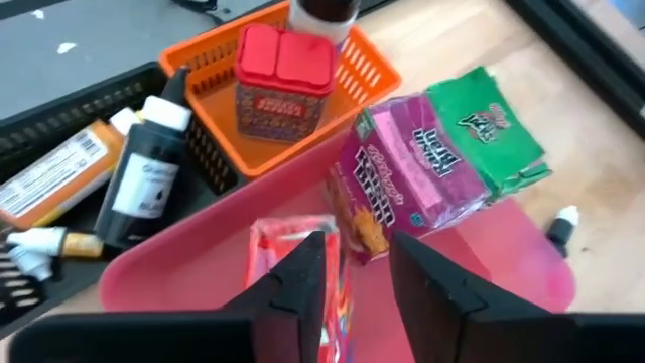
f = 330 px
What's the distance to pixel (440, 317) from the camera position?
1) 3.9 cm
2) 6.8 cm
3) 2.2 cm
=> 2
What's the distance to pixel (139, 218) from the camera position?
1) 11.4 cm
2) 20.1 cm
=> 2
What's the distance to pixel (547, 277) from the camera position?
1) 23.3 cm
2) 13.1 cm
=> 1
